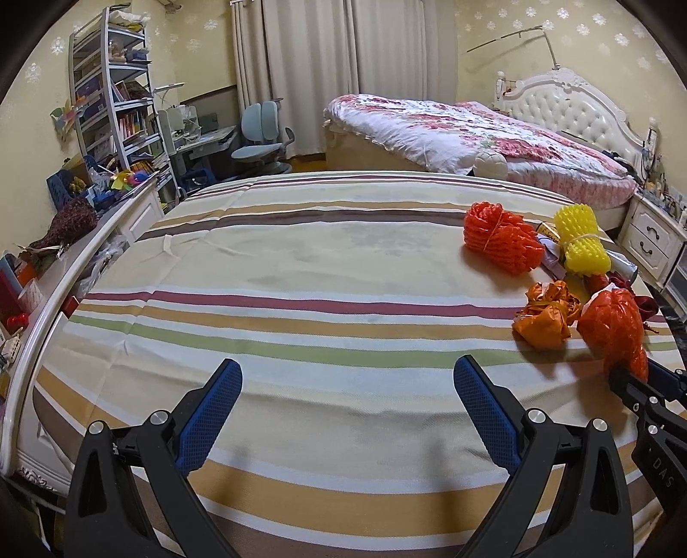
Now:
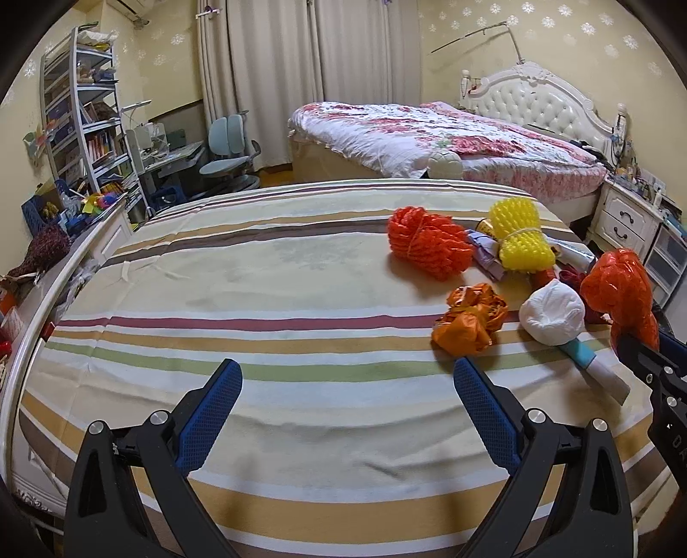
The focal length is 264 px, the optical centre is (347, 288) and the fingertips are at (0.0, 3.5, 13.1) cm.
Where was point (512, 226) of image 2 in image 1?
[576, 231]
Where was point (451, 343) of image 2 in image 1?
[537, 334]
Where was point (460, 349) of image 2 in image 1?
[545, 341]
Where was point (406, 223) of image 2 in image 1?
[485, 217]
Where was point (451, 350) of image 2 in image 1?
[534, 341]
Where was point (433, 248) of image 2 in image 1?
[511, 244]
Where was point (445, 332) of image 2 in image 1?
[532, 323]
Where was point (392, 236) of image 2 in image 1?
[471, 229]
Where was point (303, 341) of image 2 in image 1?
[394, 326]
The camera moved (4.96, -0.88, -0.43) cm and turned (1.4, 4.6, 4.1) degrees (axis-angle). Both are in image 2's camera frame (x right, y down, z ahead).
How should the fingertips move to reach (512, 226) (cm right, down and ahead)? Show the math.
Match in image 1: (576, 231)
Lens distortion: too large to triangulate
Depth by eye: about 18.7 cm
Right of the camera: about 13.9 cm
Down from the camera: about -5.2 cm
Offset = (right, down, depth) - fingertips = (13.9, -5.2, 18.7) - (0.0, 3.5, 13.1) = (13.9, -8.7, 5.6) cm
Is that point where the fingertips would close? no
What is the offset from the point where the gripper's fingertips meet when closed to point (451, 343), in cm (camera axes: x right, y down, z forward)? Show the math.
Match in image 1: (537, 334)
Lens distortion: too large to triangulate
Depth by eye: about 15.1 cm
Right of the camera: about 6.4 cm
Down from the camera: about 3.4 cm
Offset = (right, down, depth) - fingertips = (6.4, 3.4, 15.1) - (0.0, 3.5, 13.1) = (6.4, -0.1, 2.0) cm
Is that point where the fingertips would close? no
